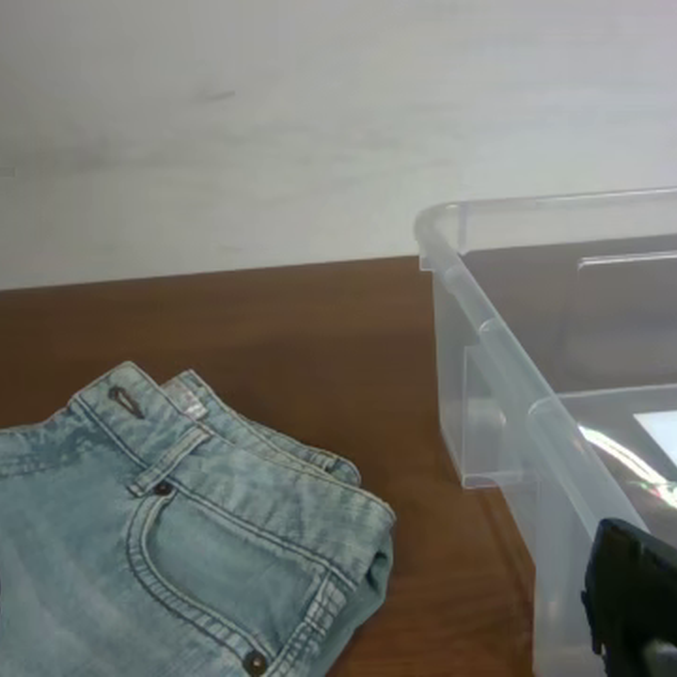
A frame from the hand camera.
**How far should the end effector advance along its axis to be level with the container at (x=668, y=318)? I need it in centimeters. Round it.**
27

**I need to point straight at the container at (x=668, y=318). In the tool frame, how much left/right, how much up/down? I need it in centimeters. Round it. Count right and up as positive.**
(23, -8)

